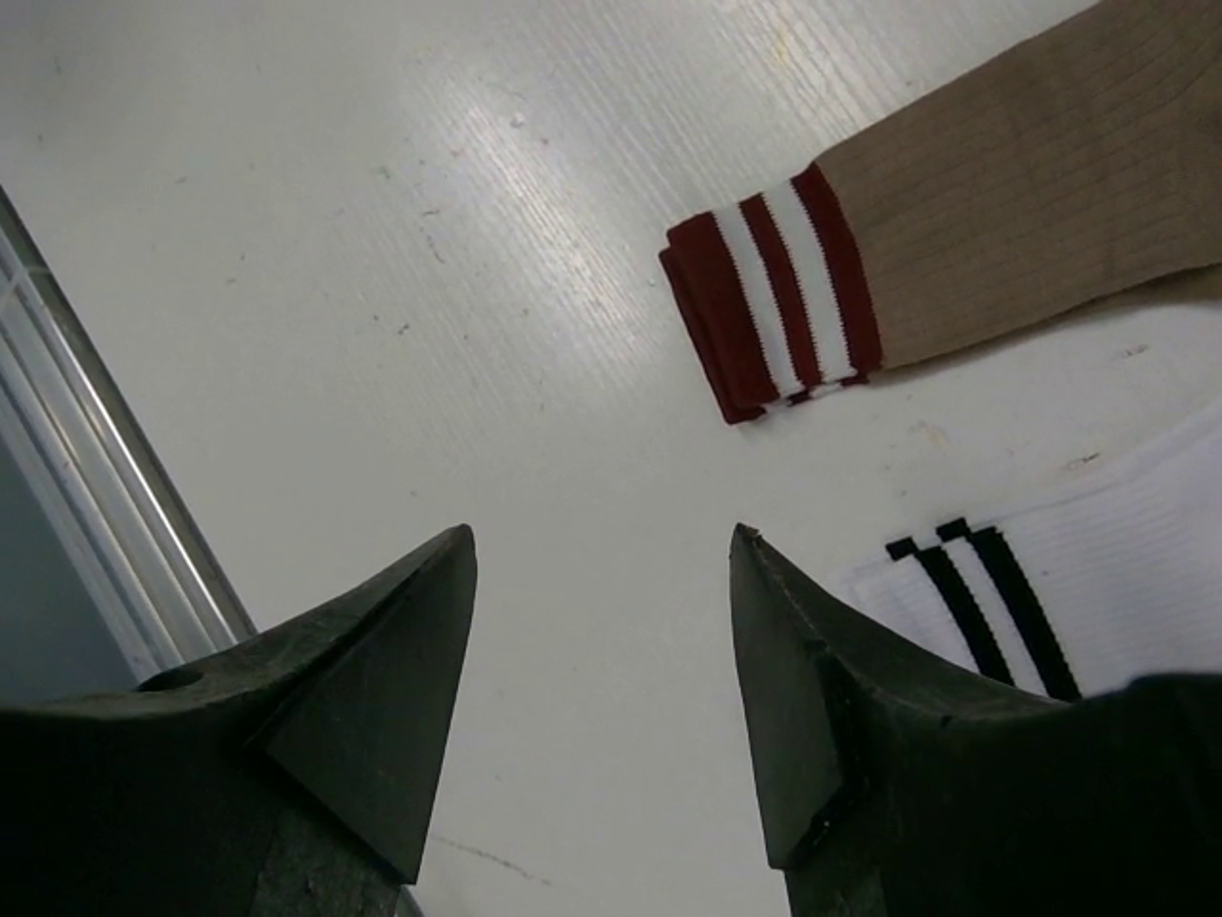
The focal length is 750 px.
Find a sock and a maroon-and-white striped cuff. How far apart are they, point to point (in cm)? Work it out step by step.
Sock: pixel (1045, 186), depth: about 22.7 cm
Maroon-and-white striped cuff: pixel (766, 276), depth: about 26.1 cm
Offset across the image: about 8.2 cm
Depth offset = 26.1 - 22.7 = 3.4 cm
Distance = sqrt(offset across the image^2 + depth offset^2) = sqrt(8.2^2 + 3.4^2) = 8.9 cm
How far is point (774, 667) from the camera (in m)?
0.104
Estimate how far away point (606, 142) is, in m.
0.286
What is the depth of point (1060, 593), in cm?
24.1
